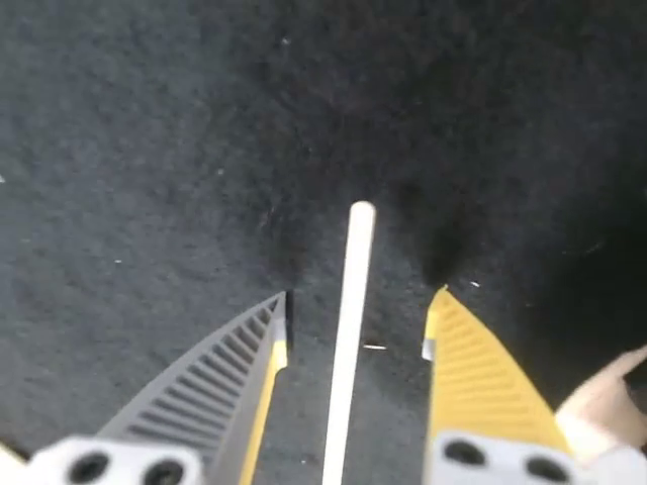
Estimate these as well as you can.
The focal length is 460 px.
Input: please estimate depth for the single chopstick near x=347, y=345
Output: Around 0.145 m.
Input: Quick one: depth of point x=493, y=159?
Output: Around 0.120 m.
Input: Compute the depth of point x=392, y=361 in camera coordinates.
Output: Around 0.145 m.
